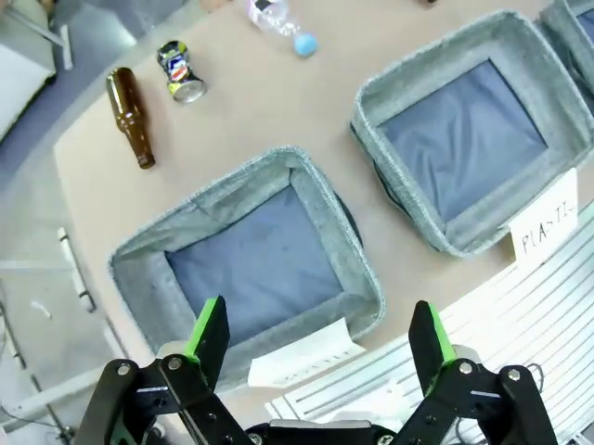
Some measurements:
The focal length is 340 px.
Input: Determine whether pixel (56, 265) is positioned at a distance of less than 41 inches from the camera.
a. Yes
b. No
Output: b. No
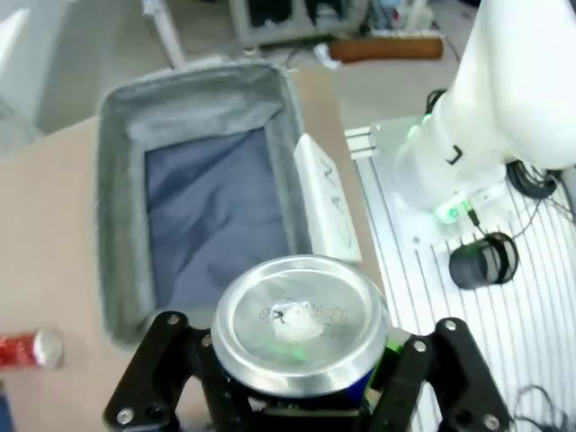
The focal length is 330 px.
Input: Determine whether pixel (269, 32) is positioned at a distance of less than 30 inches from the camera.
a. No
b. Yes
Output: a. No
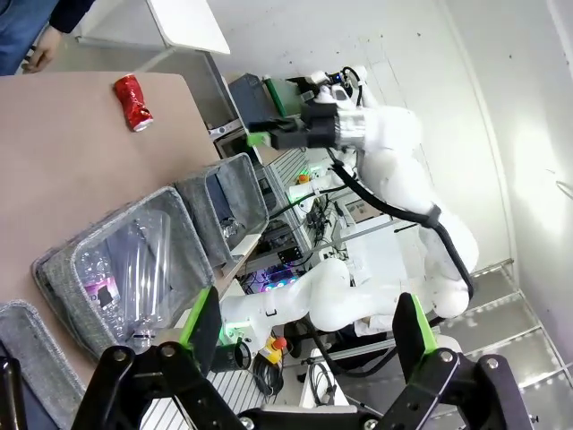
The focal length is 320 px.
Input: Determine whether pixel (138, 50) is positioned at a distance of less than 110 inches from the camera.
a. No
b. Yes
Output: b. Yes
